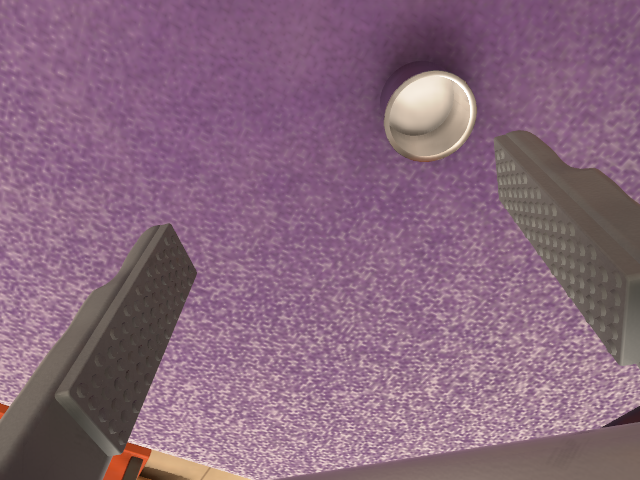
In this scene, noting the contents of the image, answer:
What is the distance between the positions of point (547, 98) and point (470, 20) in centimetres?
6.7

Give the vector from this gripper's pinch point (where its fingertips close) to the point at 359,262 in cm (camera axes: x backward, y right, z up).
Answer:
(-17.8, 2.5, -2.6)

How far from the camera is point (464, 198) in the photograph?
0.296 metres

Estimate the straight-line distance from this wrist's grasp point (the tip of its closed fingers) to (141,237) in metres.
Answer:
0.062

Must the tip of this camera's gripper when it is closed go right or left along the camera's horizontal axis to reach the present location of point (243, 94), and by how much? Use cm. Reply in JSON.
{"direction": "left", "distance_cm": 4.9}

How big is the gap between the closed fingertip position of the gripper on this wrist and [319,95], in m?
0.138

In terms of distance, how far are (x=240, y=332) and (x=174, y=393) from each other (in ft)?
0.325

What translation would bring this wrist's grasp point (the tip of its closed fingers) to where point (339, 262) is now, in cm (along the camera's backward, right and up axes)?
(-17.8, 1.0, -2.6)

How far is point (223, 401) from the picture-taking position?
1.328ft

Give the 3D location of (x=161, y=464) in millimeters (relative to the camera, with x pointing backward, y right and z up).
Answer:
(-1723, -612, -866)

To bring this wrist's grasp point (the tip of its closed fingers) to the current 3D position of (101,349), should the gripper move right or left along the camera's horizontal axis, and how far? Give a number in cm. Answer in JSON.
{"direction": "left", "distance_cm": 5.4}

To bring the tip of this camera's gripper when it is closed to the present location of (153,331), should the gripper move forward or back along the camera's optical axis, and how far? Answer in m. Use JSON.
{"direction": "back", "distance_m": 0.023}

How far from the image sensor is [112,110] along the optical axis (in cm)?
26.7

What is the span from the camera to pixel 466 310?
34.7 centimetres

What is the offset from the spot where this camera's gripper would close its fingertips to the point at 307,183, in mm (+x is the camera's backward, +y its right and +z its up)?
(-145, -12, 28)

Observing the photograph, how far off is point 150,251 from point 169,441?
37.2 centimetres

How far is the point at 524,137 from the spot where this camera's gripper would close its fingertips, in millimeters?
61

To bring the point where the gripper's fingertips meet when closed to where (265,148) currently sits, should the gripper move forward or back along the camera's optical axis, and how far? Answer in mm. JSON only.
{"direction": "forward", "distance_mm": 133}

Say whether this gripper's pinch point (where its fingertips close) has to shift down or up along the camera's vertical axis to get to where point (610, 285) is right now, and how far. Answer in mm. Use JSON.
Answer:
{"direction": "down", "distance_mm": 17}

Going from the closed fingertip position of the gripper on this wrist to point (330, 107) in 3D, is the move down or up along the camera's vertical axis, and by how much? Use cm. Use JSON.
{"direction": "up", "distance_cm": 6.9}
